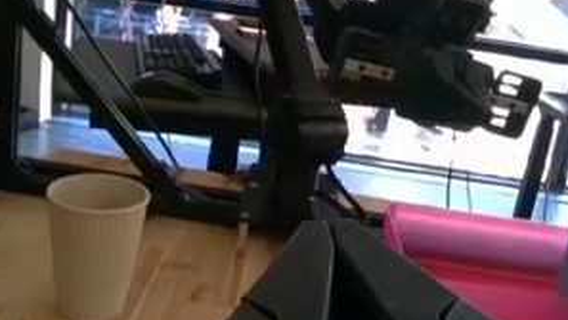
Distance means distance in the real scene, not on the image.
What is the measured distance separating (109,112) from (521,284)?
1.678 feet

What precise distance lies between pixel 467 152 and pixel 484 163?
11.7 centimetres

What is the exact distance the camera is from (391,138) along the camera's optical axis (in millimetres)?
3486

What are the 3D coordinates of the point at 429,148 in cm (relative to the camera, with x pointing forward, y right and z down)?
(347.8, 80.8, -6.7)

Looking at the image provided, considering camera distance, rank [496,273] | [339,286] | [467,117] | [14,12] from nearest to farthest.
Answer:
[339,286] → [467,117] → [14,12] → [496,273]

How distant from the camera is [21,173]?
2.430ft

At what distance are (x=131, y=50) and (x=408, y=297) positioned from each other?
49.91 inches

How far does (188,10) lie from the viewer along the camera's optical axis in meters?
3.526

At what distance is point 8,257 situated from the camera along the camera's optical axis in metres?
0.603

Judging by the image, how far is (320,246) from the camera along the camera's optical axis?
0.302ft

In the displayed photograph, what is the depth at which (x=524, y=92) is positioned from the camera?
0.520 m

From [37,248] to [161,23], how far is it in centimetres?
309.1

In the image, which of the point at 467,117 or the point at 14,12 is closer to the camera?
the point at 467,117

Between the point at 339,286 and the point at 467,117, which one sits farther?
the point at 467,117

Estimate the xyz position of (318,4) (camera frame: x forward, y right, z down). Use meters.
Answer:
(0.649, 0.036, -0.163)

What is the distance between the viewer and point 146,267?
627 millimetres

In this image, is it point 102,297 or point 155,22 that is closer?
point 102,297

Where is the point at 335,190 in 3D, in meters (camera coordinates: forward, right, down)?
(0.852, 0.070, 0.041)

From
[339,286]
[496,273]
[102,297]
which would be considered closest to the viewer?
[339,286]

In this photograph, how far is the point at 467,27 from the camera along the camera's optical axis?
1.685 ft

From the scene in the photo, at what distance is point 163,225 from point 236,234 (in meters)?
0.085

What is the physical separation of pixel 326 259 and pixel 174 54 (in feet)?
3.858

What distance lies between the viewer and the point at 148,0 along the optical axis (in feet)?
11.566
